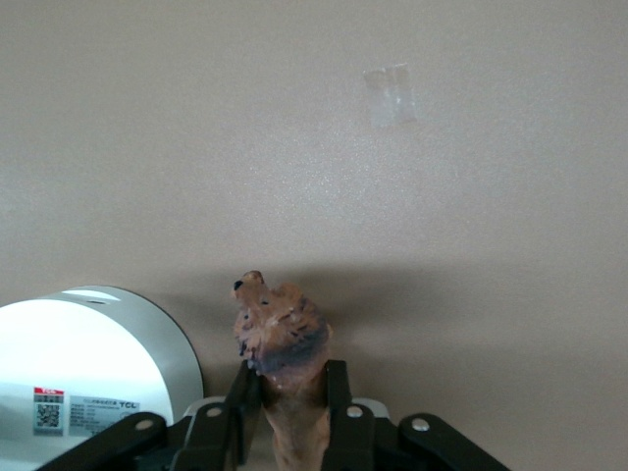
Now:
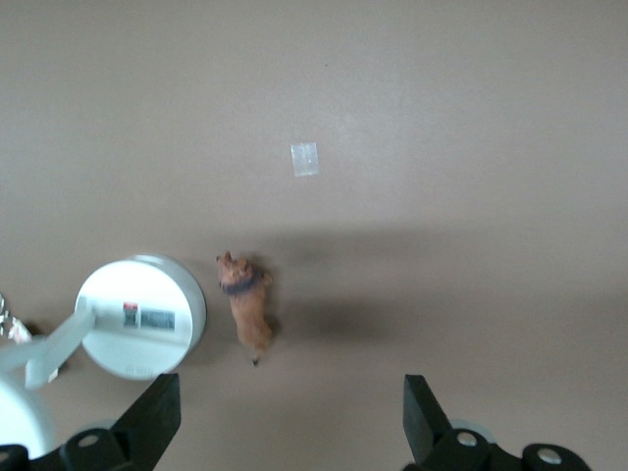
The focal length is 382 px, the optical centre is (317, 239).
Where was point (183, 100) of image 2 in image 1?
out of view
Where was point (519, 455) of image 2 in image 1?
on the gripper
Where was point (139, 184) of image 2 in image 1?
[81, 157]
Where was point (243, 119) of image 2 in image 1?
[274, 28]
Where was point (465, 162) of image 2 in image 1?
out of view
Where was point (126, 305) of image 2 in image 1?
[39, 393]
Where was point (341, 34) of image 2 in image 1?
out of view
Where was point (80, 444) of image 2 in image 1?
on the gripper
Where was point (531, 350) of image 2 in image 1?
out of view
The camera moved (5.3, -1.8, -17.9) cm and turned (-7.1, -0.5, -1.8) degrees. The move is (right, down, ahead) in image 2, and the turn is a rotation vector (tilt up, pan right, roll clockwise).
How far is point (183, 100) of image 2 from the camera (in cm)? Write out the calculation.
Same point in image 1: out of view, so can't triangulate
Depth ~ 35.9 cm
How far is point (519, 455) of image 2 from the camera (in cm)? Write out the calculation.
Same point in image 1: it moves with the camera, so can't triangulate
Depth ~ 38.0 cm
